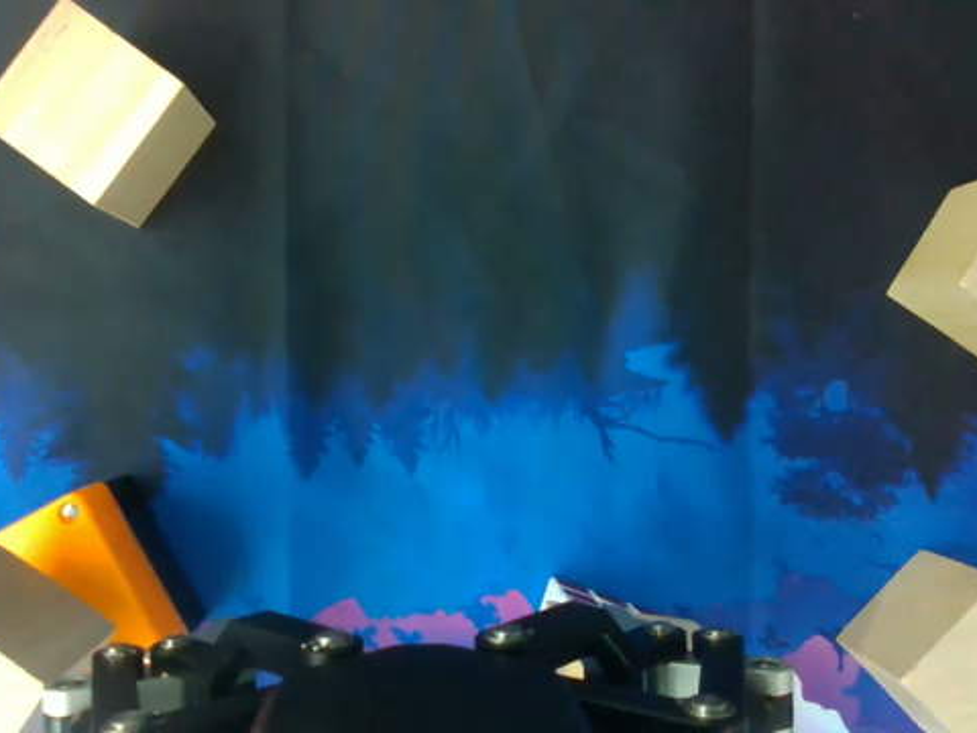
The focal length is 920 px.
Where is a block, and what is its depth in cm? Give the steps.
Pixel: (88, 108)
Endpoints: (52, 176), (143, 54)
Apparent span = √((143 − 52)² + (176 − 54)²) = 152 px
Actual span ≈ 6.0 cm
Depth = focal length × actual span ÷ apparent span = 920 × 6.0 ÷ 152 = 36.3 cm
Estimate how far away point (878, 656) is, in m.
0.39
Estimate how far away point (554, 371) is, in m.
0.43
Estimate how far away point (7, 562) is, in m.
0.32
